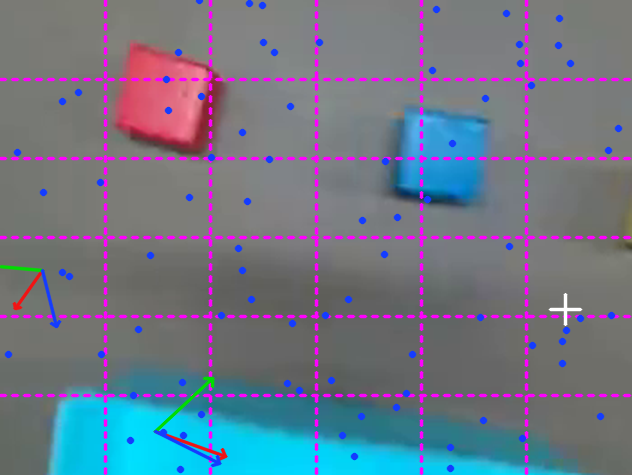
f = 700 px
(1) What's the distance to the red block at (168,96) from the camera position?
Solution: Close to 424 mm.
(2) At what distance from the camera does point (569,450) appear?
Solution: I'd say 484 mm.
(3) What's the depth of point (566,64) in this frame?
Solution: 467 mm or so.
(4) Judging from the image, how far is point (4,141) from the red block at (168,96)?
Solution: That's roughly 131 mm.
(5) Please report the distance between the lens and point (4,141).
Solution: It's 475 mm away.
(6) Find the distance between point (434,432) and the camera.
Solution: That's 442 mm.
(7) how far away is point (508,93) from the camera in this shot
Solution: Looks like 469 mm.
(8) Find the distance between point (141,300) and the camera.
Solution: Roughly 481 mm.
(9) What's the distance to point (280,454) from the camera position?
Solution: Depth: 485 mm.
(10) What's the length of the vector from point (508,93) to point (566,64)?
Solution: Somewhere around 42 mm.
